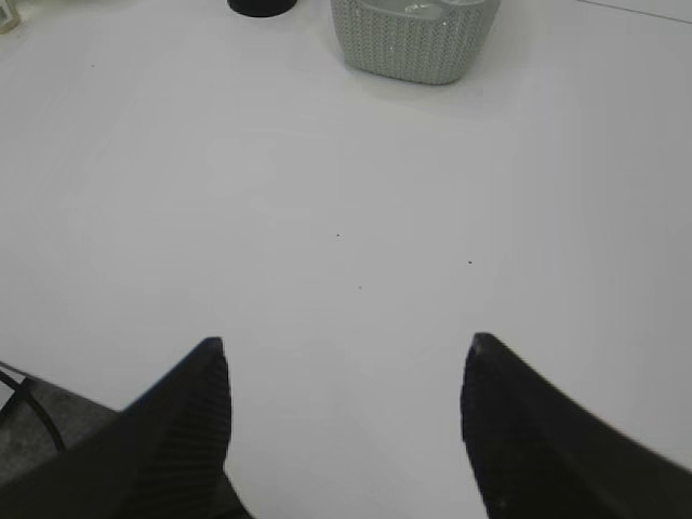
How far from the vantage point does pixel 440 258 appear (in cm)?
39.4

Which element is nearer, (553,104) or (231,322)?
(231,322)

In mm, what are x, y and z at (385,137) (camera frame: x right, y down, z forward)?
(33, -90, 470)

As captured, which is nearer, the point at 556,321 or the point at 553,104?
the point at 556,321

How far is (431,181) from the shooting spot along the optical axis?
1.442 ft

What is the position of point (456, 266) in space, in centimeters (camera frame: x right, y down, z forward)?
(8.0, 2.0, 39.0)

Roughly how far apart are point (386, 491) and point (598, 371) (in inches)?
6.16

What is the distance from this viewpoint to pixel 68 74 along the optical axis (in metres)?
0.52

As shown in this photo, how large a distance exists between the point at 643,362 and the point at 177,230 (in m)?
0.34

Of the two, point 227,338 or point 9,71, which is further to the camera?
point 9,71

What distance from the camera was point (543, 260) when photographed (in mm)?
394

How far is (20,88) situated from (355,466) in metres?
0.46

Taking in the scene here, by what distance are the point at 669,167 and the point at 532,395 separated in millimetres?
439

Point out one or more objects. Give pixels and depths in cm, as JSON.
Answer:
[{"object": "basket", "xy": [416, 44], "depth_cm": 46.5}]

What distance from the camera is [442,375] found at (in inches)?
13.45

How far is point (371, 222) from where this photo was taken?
414 mm

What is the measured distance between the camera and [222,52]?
21.29 inches

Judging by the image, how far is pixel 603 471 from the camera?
6.8 centimetres
